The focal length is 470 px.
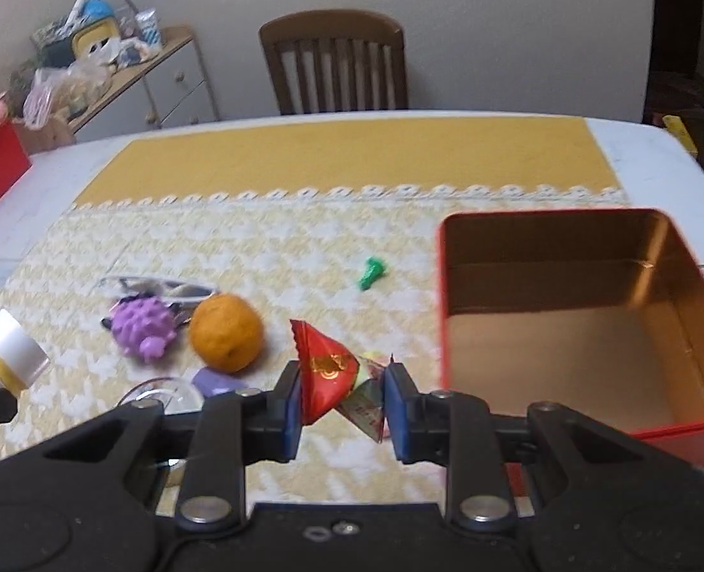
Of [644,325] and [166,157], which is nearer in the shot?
[644,325]

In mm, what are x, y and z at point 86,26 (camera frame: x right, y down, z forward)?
(-667, -640, 918)

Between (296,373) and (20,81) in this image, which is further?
(20,81)

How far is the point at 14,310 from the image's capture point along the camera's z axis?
0.433 m

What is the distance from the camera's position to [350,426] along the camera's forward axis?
297mm

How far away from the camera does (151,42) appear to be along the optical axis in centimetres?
105.0

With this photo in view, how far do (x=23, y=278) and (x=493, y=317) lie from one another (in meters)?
0.517

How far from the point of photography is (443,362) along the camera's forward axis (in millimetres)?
246

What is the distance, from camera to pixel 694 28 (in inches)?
80.58

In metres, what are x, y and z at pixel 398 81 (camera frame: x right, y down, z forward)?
(0.108, -0.471, 1.021)

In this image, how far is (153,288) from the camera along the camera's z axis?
41.1cm

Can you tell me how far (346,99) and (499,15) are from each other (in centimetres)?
47.6

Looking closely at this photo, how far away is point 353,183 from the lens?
0.496 meters

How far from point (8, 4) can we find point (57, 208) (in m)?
0.771

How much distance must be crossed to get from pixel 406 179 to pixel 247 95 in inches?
40.24

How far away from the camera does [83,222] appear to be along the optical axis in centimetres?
53.5

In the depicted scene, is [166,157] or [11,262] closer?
[11,262]

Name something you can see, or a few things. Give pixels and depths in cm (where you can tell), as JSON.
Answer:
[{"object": "round tin", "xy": [163, 394]}, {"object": "red pyramid-shaped packet", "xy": [329, 365], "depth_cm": 13.3}, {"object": "green pawn", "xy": [371, 271], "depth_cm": 38.2}, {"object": "open red tin", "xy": [587, 330], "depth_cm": 31.5}, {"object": "chair", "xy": [335, 63], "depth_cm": 116.0}, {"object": "purple spiky toy", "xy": [144, 327], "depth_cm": 33.3}]
